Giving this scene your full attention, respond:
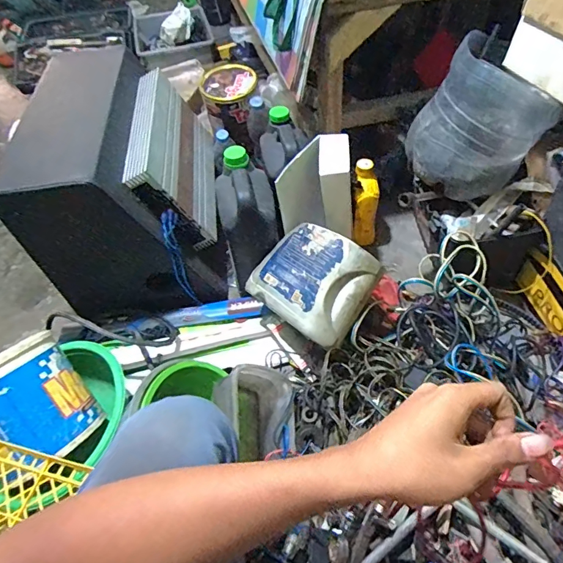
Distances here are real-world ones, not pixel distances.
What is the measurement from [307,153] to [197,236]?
0.301m

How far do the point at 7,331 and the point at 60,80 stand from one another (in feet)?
1.942

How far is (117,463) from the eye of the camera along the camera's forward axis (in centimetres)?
39.0

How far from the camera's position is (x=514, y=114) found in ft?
2.597

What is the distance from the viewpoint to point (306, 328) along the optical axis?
0.797 m

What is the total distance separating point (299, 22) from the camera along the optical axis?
2.671ft

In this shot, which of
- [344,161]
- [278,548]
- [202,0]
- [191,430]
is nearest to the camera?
[191,430]

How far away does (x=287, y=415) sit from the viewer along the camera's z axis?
2.665 ft

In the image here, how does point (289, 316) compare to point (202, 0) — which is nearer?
point (289, 316)

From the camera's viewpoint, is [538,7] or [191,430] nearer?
[191,430]

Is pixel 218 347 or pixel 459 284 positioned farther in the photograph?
pixel 218 347

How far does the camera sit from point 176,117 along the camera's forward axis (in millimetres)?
1027

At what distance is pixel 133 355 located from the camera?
0.967m

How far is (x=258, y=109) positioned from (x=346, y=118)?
0.688 ft

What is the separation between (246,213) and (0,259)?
77.5 cm

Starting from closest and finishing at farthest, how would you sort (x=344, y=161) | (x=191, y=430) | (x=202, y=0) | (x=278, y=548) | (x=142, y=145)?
(x=191, y=430) < (x=278, y=548) < (x=344, y=161) < (x=142, y=145) < (x=202, y=0)

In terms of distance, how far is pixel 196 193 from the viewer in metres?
0.976

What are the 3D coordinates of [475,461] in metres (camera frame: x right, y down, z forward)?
(0.133, 0.122, 0.297)

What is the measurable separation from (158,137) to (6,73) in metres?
1.564

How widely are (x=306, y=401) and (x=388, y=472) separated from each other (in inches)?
21.09

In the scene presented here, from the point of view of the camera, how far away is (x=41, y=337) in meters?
0.742

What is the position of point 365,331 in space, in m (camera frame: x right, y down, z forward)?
(0.172, 0.099, 0.873)

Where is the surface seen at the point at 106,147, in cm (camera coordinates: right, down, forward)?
(-33.2, -25.6, 82.9)
